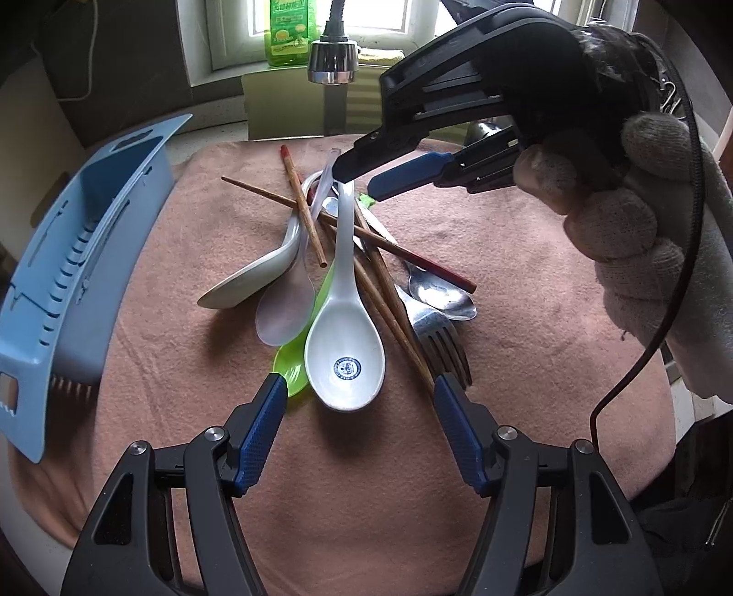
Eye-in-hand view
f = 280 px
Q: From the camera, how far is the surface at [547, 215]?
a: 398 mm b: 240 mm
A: b
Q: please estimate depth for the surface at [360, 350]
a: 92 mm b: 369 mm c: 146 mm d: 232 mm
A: c
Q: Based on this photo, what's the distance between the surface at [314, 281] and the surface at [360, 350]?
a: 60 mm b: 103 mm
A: a
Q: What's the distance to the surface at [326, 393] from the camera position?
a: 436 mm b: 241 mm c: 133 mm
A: c
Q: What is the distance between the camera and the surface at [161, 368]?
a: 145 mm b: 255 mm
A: a
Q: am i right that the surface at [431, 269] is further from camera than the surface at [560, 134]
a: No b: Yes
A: b
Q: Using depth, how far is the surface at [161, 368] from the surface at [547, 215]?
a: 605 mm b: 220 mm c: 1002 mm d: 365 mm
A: d
